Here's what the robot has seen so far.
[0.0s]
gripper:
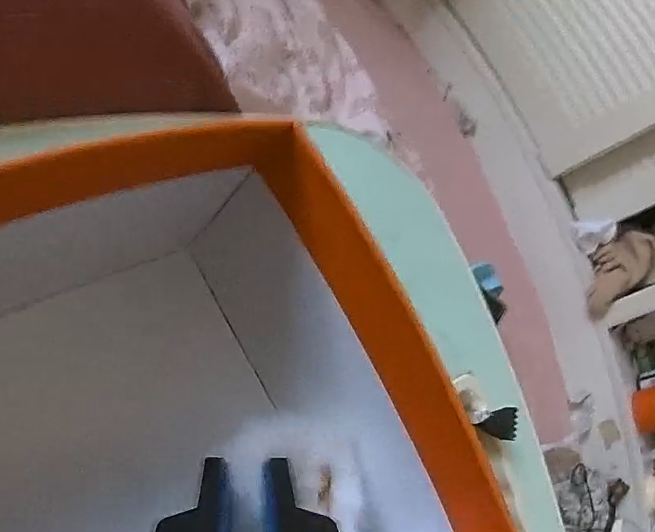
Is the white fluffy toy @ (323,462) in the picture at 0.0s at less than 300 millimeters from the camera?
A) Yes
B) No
A
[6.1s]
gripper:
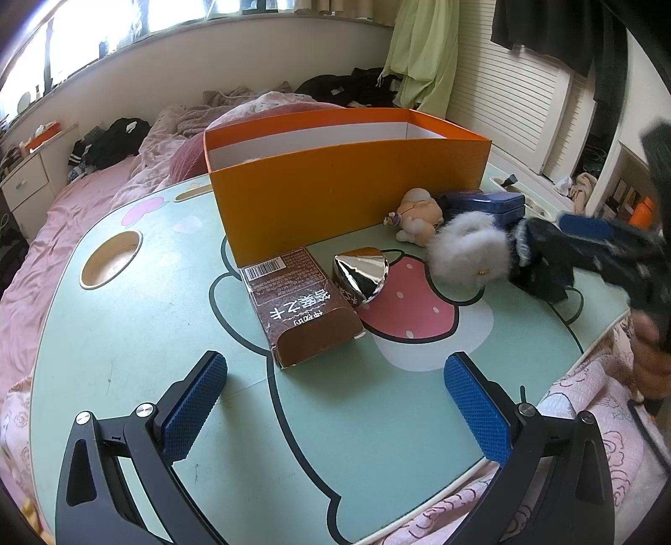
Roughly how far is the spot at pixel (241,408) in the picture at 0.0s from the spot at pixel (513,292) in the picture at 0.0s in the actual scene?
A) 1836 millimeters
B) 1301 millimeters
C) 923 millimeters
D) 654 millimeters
D
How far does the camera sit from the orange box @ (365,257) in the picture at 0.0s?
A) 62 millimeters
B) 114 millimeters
B
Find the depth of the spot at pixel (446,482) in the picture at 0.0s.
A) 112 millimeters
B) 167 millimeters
A
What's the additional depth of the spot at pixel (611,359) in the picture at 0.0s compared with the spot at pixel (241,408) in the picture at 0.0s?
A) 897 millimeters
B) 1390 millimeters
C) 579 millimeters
C
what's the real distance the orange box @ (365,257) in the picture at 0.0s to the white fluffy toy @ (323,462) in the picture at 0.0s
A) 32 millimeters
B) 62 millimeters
B
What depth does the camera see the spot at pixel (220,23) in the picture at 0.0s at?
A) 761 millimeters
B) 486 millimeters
B
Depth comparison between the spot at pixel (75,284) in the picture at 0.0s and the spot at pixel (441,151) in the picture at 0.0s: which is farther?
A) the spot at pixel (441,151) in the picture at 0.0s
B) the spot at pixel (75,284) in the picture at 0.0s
A
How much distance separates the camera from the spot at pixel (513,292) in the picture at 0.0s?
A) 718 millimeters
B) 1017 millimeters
A
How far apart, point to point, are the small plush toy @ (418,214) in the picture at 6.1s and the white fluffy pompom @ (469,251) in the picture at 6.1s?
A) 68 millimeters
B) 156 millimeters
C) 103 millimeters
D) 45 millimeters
D
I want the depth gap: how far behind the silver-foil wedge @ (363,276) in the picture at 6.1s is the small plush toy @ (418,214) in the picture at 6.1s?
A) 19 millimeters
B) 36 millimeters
B
